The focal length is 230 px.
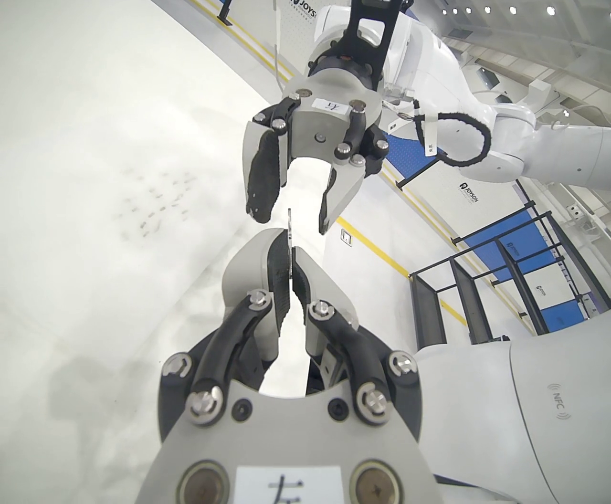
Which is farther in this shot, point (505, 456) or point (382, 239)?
point (382, 239)

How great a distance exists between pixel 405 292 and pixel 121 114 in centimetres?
248.2

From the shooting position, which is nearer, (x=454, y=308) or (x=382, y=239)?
(x=382, y=239)

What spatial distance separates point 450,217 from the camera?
11.381 feet

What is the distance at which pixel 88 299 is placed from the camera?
0.567 feet

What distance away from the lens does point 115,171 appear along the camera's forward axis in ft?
0.747

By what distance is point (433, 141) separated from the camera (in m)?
0.209

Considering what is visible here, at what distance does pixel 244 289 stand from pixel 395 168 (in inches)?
138.65

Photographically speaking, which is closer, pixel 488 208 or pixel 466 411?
pixel 466 411

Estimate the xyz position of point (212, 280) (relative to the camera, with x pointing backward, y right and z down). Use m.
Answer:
(-0.250, -0.092, 0.031)

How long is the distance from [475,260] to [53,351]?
15.105ft

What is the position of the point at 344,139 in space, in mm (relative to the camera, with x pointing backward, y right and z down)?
(-139, 30, -70)

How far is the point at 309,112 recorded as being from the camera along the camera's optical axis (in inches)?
5.66

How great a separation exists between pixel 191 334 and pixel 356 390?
0.195m

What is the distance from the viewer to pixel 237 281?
0.098 m

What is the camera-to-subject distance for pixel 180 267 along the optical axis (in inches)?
9.13

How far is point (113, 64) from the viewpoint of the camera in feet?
0.922
